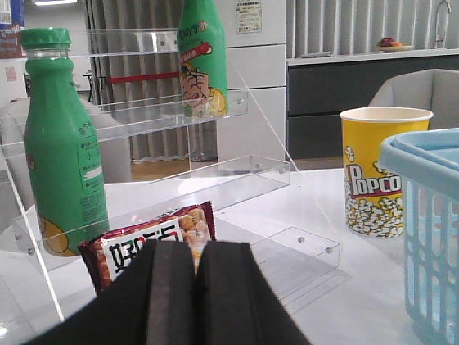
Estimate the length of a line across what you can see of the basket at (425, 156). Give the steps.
Real size ≈ 19.5 cm
Edge pixels: (418, 132), (418, 335)
Apparent size = 335 - 132 = 203 px
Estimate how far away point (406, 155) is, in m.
0.329
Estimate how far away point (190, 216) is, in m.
0.403
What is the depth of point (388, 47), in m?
3.535
